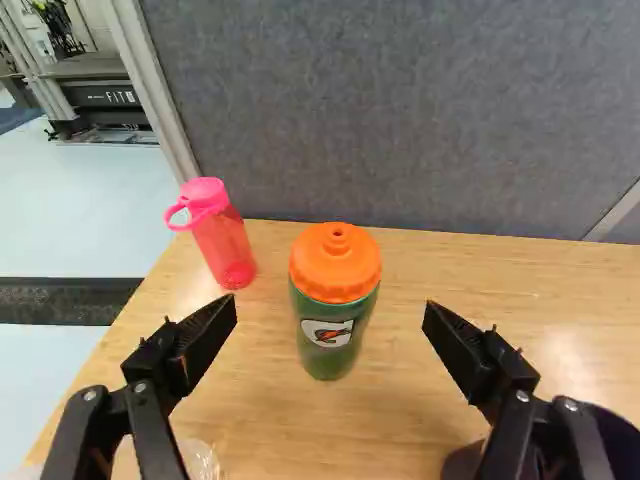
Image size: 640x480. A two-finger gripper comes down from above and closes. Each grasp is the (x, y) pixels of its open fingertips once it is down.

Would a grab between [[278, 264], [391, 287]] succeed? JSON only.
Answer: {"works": true}

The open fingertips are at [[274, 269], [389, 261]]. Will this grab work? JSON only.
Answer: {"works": true}

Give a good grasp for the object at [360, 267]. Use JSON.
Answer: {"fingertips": [[275, 265], [393, 273]]}

